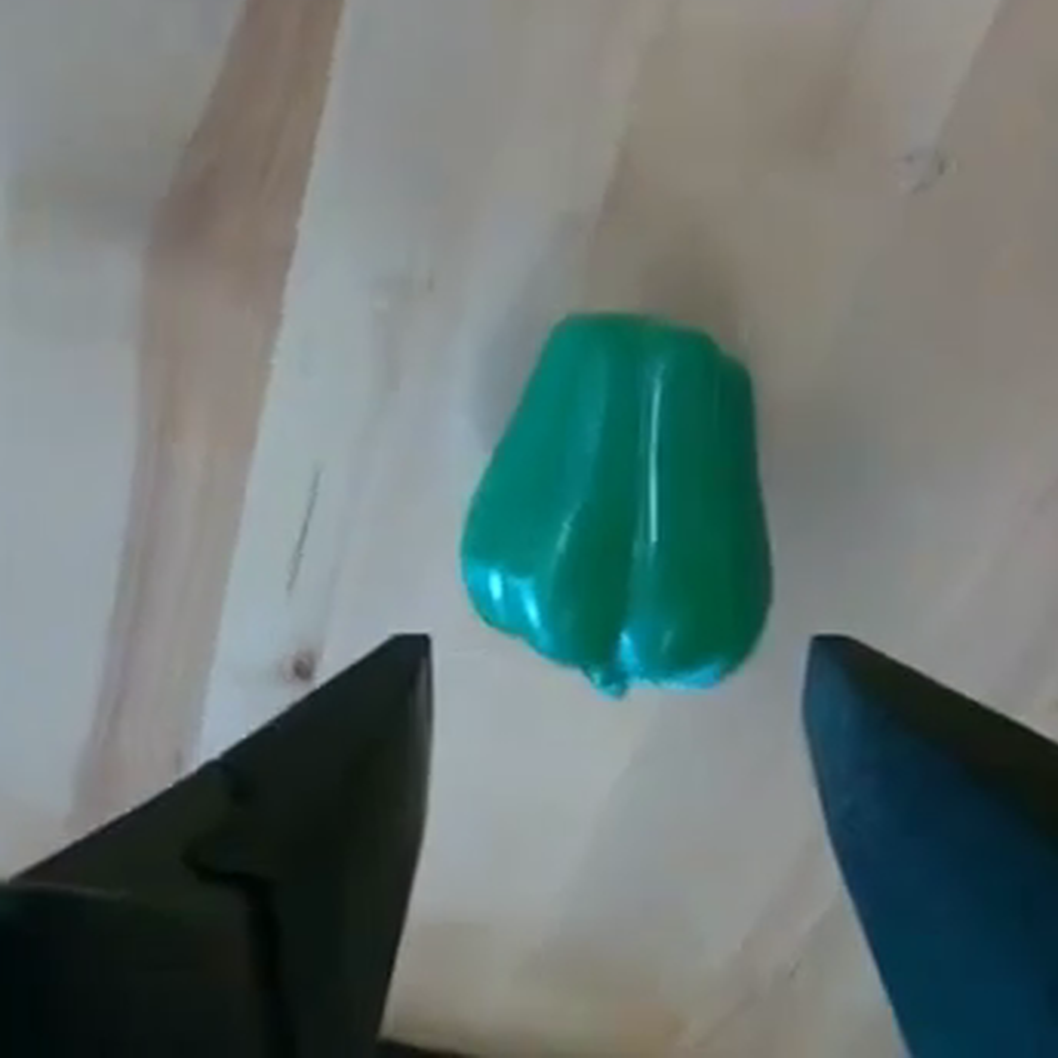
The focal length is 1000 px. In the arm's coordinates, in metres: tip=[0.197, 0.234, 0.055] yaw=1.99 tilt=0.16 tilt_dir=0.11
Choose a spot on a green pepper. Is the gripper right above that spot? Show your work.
Green pepper: pixel (616, 505)
Where the gripper would land: (635, 543)
Gap right in the image ≈ -0.002 m
Gap up in the image ≈ 0.004 m
Image right, in the arm's axes = (cos(yaw), sin(yaw)) = (cos(1.99), sin(1.99)) = (-0.407, 0.913)
Image up, in the arm's axes = (-sin(yaw), cos(yaw)) = (-0.913, -0.407)
Move = gap right × image right + gap up × image up = -0.002 × (-0.407, 0.913) + 0.004 × (-0.913, -0.407) = (-0.003, -0.003) m
New position = tip + move = (0.197, 0.234) + (-0.003, -0.003) = (0.194, 0.231) m
Length of the move = √((-0.003)² + (-0.003)²) = 0.004 m
Lined up (within 0.02 m)? 0.004 < 0.02, so yes
